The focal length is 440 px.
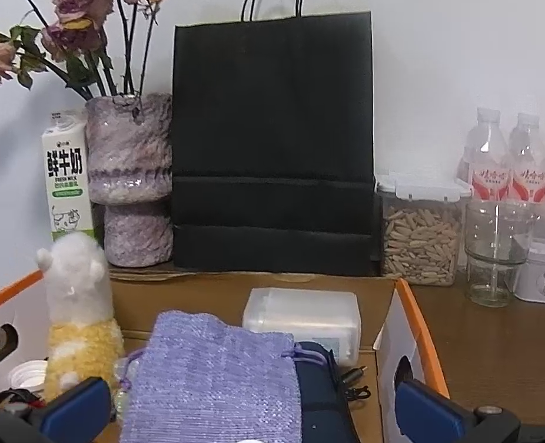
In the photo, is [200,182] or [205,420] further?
[200,182]

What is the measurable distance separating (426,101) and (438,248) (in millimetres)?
212

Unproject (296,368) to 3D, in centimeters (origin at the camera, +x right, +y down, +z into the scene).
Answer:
(1.5, 8.6, 24.8)

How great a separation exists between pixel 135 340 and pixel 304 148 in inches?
11.29

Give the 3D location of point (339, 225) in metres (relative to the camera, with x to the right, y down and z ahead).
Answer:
(0.079, 0.005, 0.519)

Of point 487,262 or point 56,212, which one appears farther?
point 56,212

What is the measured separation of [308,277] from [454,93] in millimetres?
383

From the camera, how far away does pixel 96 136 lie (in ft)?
1.827

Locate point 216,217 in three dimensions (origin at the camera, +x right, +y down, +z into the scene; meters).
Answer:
(-0.071, -0.006, 0.556)

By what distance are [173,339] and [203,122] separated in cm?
34.6

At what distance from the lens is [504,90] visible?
1.780 feet

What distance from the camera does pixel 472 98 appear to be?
1.828ft

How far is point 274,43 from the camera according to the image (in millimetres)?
498

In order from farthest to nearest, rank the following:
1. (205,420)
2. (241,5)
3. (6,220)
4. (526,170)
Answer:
(6,220), (241,5), (526,170), (205,420)

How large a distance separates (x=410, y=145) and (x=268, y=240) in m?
0.245

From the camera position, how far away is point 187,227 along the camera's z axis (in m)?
0.567

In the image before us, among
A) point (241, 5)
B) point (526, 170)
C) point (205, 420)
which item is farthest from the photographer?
point (241, 5)

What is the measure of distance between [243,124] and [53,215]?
33.3 centimetres

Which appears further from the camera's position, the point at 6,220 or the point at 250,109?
the point at 6,220

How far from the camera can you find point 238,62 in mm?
514

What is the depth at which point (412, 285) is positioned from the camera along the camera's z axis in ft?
1.716

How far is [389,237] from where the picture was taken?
0.517 m

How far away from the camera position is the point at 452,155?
0.584m
